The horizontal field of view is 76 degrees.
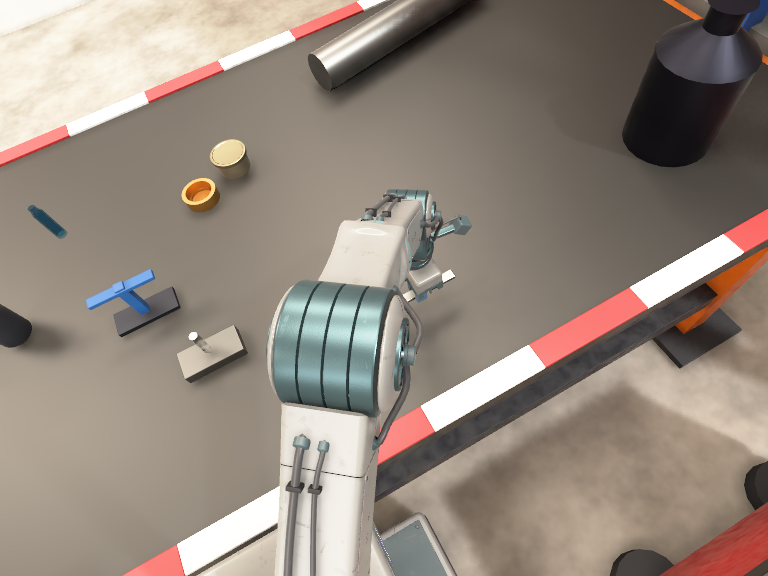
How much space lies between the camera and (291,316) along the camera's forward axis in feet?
1.133

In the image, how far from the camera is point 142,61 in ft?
9.611

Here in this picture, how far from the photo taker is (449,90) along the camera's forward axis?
1.248m

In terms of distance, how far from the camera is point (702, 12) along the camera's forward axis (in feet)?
5.278

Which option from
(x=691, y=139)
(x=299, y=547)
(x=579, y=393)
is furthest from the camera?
(x=579, y=393)

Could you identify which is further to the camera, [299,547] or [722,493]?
[722,493]

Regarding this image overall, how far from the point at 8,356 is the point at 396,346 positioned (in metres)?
1.024

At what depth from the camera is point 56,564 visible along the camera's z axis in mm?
800

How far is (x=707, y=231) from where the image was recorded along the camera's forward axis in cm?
96.4

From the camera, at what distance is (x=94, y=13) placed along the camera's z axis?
326.2 cm

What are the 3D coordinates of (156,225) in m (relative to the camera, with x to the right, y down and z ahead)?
(-0.527, -0.145, 1.138)

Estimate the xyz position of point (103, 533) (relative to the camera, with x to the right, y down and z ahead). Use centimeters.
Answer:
(-46.5, 40.7, 81.5)

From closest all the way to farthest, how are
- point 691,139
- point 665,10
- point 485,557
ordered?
point 691,139 < point 665,10 < point 485,557

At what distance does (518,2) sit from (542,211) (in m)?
0.746

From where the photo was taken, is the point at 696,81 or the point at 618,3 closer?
the point at 696,81

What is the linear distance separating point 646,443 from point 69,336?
1.641 m

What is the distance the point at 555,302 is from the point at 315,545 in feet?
2.282

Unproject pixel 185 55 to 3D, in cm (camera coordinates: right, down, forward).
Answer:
(-117.5, -137.7, 290.9)

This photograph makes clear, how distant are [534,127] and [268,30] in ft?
7.783

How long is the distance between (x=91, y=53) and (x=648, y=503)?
3.688 m

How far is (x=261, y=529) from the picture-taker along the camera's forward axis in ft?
2.568

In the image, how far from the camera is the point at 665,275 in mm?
919

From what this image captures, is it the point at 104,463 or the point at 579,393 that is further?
the point at 579,393
